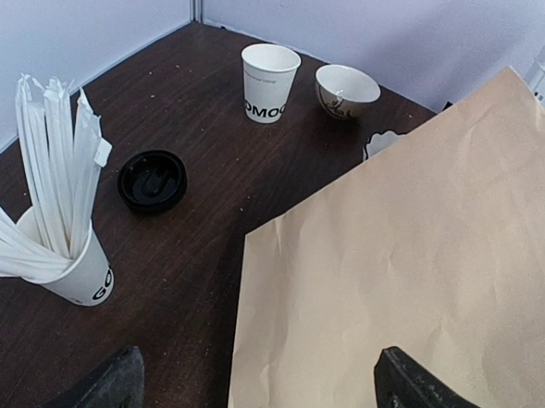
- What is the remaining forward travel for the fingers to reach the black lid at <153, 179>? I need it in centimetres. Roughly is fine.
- about 31 cm
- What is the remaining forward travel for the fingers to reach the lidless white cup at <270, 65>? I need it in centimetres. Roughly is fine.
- about 44 cm
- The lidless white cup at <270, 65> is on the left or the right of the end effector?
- right
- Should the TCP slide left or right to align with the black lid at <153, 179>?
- left
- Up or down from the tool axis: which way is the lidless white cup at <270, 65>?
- up
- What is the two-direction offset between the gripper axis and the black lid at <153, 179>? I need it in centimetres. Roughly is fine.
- 14 cm left; 4 cm down
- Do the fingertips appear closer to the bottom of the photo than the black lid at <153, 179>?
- yes
